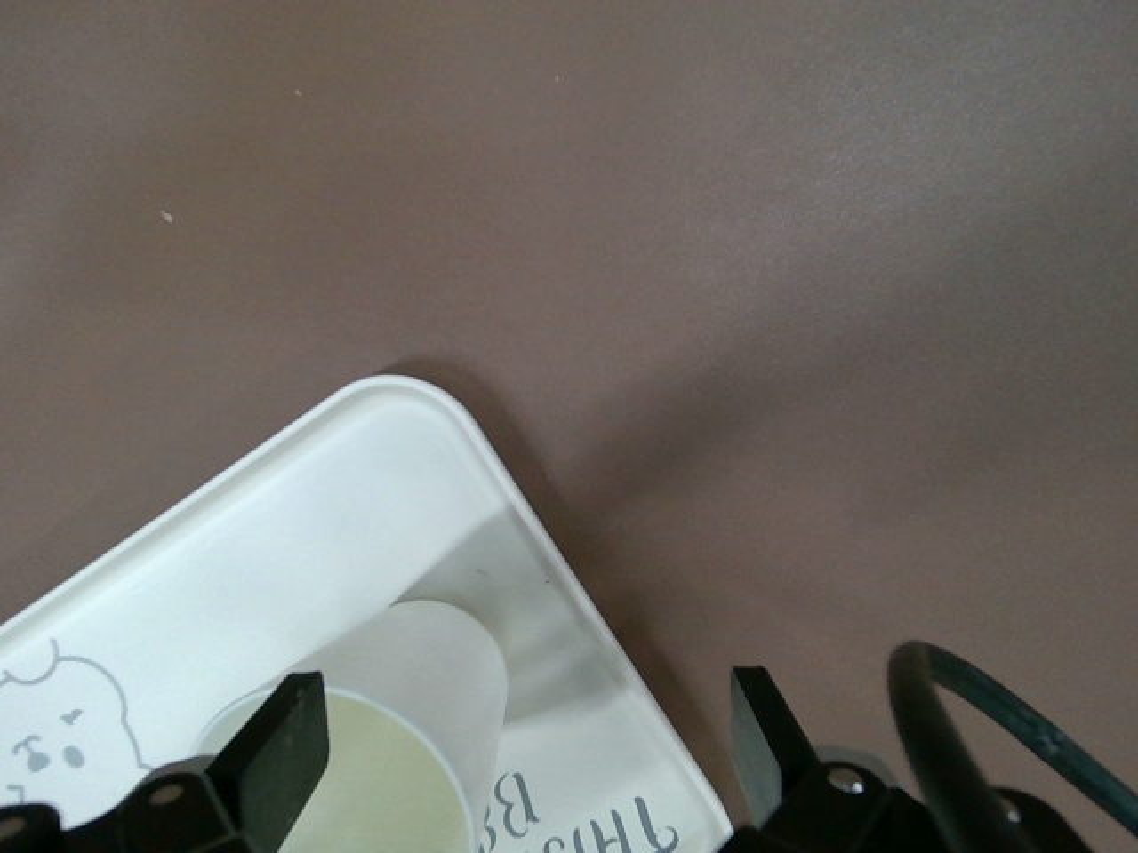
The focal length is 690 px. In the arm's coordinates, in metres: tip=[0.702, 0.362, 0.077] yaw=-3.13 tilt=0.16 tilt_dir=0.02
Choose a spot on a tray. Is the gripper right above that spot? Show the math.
Tray: at (377, 502)
Spot straight below the gripper: (573, 580)
Gap right in the image ≈ -0.070 m
Gap up in the image ≈ 0.025 m
Image right, in the arm's axes = (cos(yaw), sin(yaw)) = (cos(-3.13), sin(-3.13)) = (-1.000, -0.012)
Image up, in the arm's axes = (-sin(yaw), cos(yaw)) = (0.012, -1.000)
Move = gap right × image right + gap up × image up = -0.070 × (-1.000, -0.012) + 0.025 × (0.012, -1.000) = (0.070, -0.024) m
New position = tip + move = (0.702, 0.362) + (0.070, -0.024) = (0.772, 0.338) m
Distance to move = √(0.070² + (-0.024)²) = 0.074 m
Lined up (within 0.02 m)? 0.074 ≥ 0.02, so no
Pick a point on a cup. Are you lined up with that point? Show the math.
Cup: at (413, 679)
Spot straight below the gripper: (573, 580)
Gap right in the image ≈ -0.033 m
Gap up in the image ≈ -0.008 m
Image right, in the arm's axes = (cos(yaw), sin(yaw)) = (cos(-3.13), sin(-3.13)) = (-1.000, -0.012)
Image up, in the arm's axes = (-sin(yaw), cos(yaw)) = (0.012, -1.000)
Move = gap right × image right + gap up × image up = -0.033 × (-1.000, -0.012) + (-0.008) × (0.012, -1.000) = (0.033, 0.008) m
New position = tip + move = (0.702, 0.362) + (0.033, 0.008) = (0.735, 0.370) m
Distance to move = √(0.033² + 0.008²) = 0.034 m
Lined up (within 0.02 m)? 0.034 ≥ 0.02, so no
